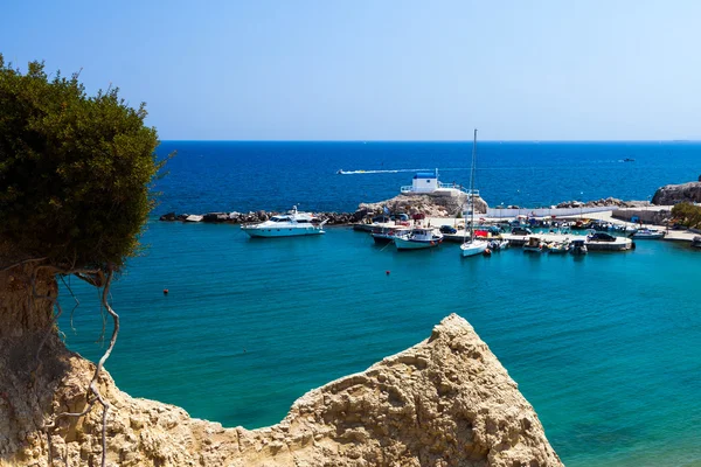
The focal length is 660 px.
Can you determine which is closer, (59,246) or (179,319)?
(59,246)

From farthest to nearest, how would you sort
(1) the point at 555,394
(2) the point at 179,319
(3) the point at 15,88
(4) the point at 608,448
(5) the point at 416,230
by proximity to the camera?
(5) the point at 416,230
(2) the point at 179,319
(1) the point at 555,394
(4) the point at 608,448
(3) the point at 15,88

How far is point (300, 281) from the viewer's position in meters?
52.2

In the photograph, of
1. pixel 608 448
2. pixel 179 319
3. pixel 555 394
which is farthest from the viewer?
pixel 179 319

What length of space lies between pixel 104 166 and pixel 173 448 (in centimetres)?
469

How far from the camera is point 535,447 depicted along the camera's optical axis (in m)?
11.9

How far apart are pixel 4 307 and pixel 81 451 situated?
101 inches

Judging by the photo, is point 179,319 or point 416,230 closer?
point 179,319

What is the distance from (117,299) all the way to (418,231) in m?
35.4

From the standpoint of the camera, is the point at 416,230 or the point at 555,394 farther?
the point at 416,230

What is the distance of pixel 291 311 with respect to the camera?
4266 centimetres

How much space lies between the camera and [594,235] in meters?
71.0

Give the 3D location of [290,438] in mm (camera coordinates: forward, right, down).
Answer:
(11352, -1043, 3553)

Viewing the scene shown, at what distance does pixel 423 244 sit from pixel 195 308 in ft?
108

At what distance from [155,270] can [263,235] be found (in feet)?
70.1

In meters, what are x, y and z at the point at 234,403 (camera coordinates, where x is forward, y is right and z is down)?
(26.52, -4.71, 6.88)

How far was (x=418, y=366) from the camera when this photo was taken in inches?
478

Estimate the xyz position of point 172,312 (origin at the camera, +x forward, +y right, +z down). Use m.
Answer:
(41.72, -11.35, 5.02)

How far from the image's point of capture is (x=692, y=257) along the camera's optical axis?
2559 inches

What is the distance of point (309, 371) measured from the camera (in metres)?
31.1

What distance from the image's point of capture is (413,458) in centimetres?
1179

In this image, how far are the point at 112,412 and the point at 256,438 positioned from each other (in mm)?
2430

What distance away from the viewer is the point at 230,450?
11.1m
